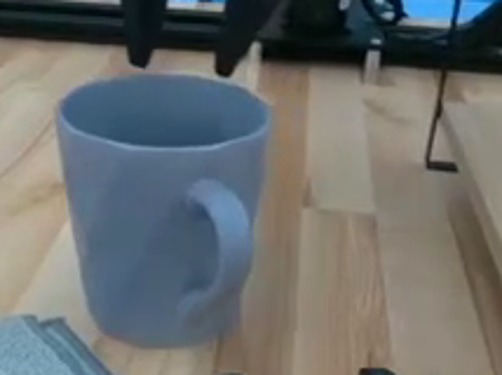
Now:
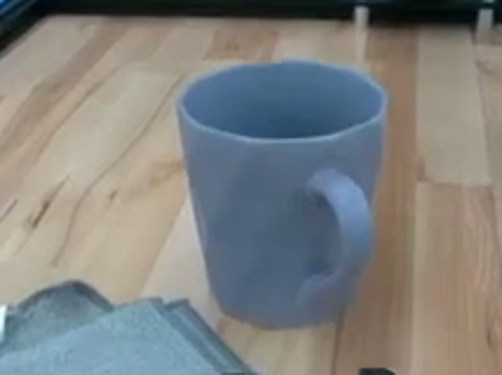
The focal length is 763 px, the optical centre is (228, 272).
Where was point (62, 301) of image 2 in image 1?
out of view
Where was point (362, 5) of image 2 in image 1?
[256, 41]
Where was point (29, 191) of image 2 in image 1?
out of view
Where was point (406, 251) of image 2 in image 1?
[291, 275]
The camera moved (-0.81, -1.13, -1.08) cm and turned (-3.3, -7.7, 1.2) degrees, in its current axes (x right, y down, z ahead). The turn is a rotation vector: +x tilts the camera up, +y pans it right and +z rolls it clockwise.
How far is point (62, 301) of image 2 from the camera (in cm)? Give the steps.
Same point in image 1: out of view, so can't triangulate
Depth by eye ≈ 35.9 cm
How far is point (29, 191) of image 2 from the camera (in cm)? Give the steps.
Same point in image 1: out of view, so can't triangulate
Depth by eye ≈ 46.8 cm
